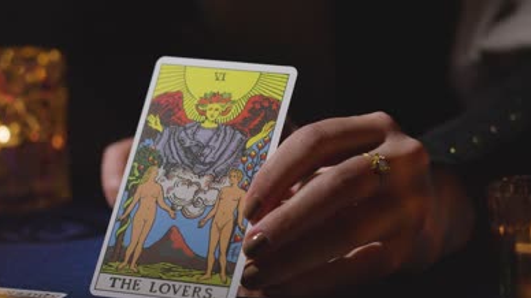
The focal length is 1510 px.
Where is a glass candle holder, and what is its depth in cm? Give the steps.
Pixel: (15, 127)
Edges: (7, 47), (23, 211)
Size in pixels = sqrt((23 - 7)**2 + (211 - 47)**2) = 165 px
Real size ~ 10.3 cm
Distance = focal length * real size / size in pixels = 1510 * 10.3 / 165 = 94.3 cm
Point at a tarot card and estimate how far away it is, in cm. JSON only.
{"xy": [192, 183], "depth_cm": 70.7}
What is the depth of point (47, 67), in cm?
95.5
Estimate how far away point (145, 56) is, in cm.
110.2
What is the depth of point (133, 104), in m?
1.069
